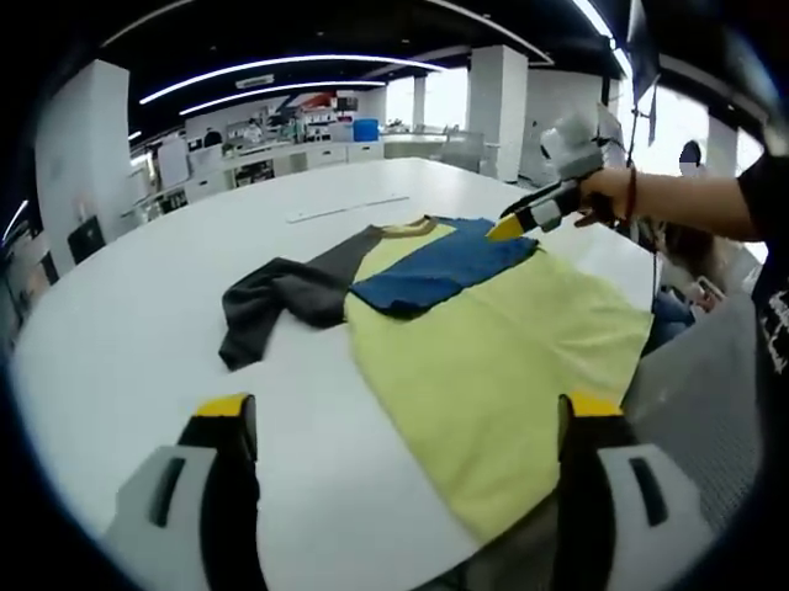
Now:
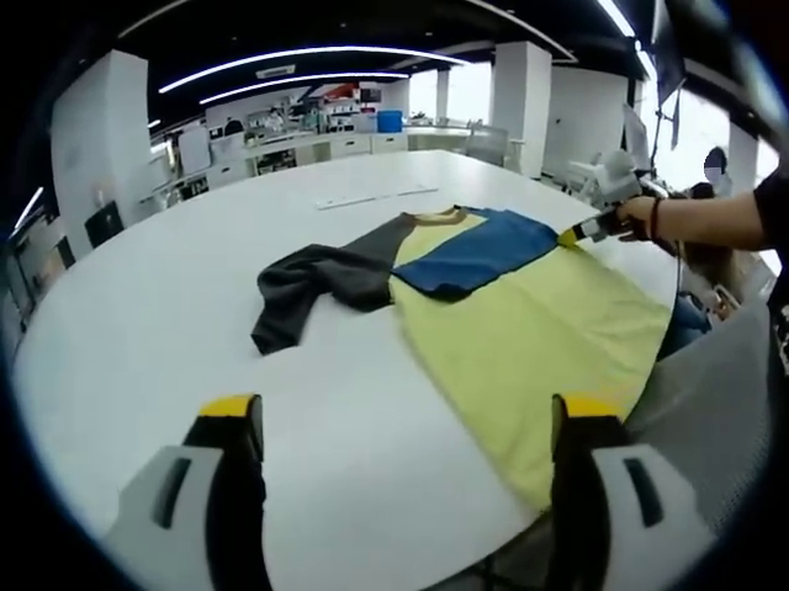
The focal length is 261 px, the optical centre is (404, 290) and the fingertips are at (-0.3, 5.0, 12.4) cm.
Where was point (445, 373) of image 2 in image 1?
[394, 398]
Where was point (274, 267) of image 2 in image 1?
[239, 285]
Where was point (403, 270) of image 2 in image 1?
[360, 286]
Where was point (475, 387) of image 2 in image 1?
[430, 408]
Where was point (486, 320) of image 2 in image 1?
[445, 338]
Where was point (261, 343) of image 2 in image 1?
[229, 360]
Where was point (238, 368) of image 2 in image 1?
[207, 383]
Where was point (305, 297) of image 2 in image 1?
[267, 313]
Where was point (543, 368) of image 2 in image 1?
[507, 389]
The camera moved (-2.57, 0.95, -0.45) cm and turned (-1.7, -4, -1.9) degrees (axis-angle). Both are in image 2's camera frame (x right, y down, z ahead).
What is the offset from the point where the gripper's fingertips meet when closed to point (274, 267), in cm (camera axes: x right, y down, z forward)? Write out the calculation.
Same point in image 1: (239, 285)
Lens distortion: too large to triangulate
Estimated depth: about 28.4 cm
Right of the camera: about -15.6 cm
Down from the camera: about -2.8 cm
From the fingertips = (right, down, depth) - fingertips = (-15.6, -2.8, 28.4) - (-0.3, 5.0, 12.4) = (-15.3, -7.8, 16.0) cm
Between the fingers? no
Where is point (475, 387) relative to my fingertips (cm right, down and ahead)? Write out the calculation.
Same point in image 1: (430, 408)
Lens distortion: too large to triangulate
Estimated depth: about 19.7 cm
Right of the camera: about 5.7 cm
Down from the camera: about 7.9 cm
From the fingertips = (right, down, depth) - fingertips = (5.7, 7.9, 19.7) - (-0.3, 5.0, 12.4) = (6.0, 2.9, 7.3) cm
Between the fingers? no
